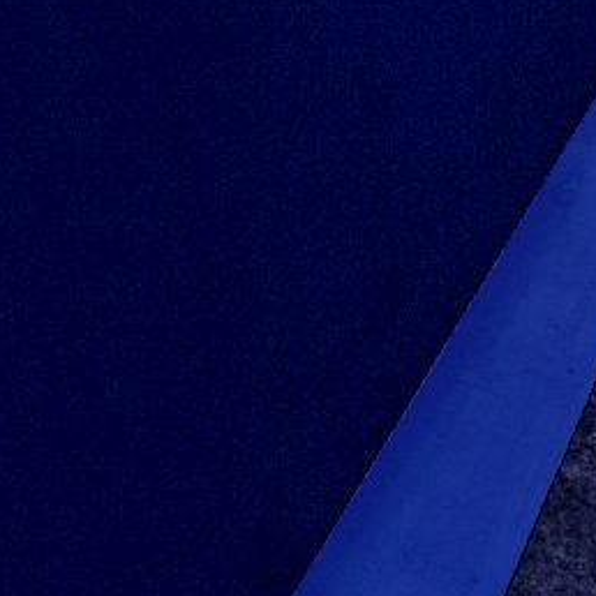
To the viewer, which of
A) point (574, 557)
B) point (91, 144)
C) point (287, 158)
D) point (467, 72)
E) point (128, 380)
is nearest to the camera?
point (91, 144)

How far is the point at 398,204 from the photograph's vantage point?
6.11 ft

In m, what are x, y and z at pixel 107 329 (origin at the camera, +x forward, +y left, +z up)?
(1.17, 0.27, -0.05)

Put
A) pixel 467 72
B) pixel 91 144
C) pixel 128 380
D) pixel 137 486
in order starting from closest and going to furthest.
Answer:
pixel 91 144 < pixel 128 380 < pixel 137 486 < pixel 467 72

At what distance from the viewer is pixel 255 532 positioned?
1685mm

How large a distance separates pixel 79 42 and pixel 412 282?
1225mm

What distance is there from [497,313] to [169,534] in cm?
144

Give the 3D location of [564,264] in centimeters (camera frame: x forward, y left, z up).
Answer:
(256, -97, 12)

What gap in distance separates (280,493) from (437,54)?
3.71ft

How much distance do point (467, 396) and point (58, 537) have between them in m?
1.38

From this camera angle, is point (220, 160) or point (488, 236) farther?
point (488, 236)

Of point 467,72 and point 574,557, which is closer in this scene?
point 574,557

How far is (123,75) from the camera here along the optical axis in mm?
1085

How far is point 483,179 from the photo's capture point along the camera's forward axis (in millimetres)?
2314

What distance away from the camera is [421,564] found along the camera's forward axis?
1.90 m

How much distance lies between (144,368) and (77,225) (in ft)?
0.92

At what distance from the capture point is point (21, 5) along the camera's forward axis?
95 cm

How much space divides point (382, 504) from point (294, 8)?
4.35 ft

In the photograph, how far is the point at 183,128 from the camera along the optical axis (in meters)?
1.20

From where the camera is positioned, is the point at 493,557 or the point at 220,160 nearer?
the point at 220,160

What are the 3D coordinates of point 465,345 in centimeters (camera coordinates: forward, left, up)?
(240, -57, -16)

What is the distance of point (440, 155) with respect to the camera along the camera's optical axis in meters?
1.99

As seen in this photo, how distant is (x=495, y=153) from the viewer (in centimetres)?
234
